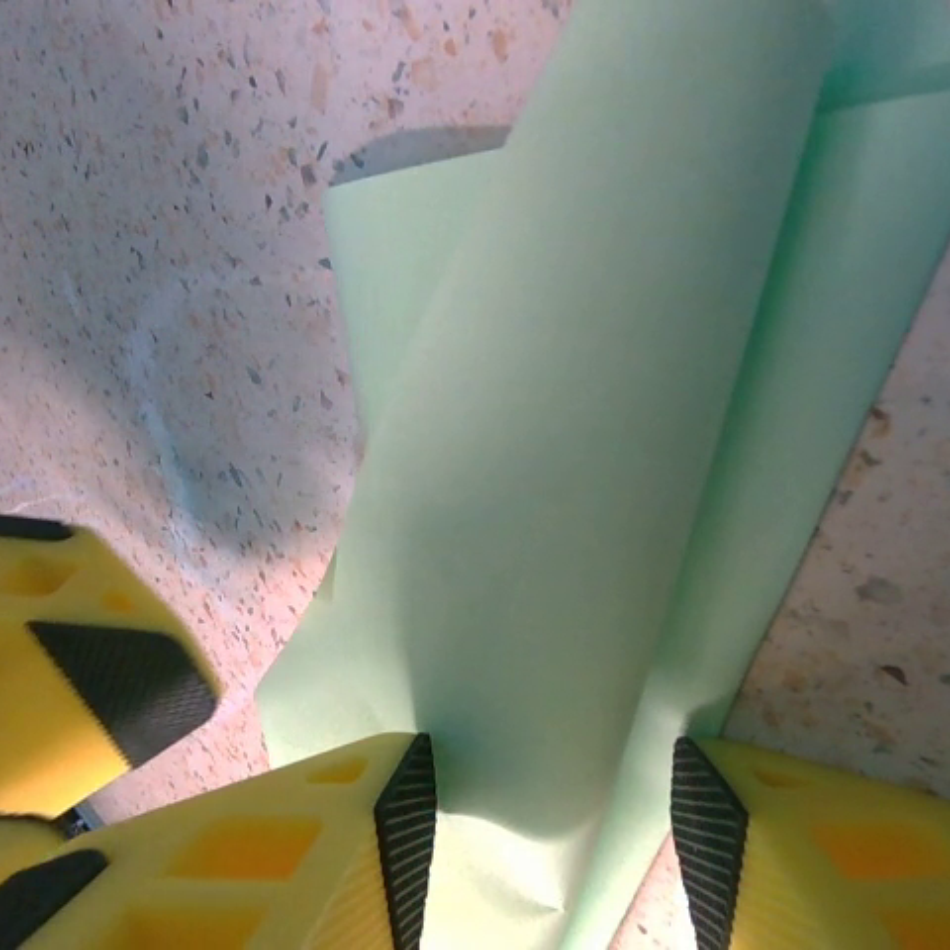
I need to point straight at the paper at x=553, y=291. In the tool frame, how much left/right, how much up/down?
Left 0.1 centimetres and up 5.5 centimetres.

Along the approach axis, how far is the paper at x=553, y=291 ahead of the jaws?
0.8 centimetres.

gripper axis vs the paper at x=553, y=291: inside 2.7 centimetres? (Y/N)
N.

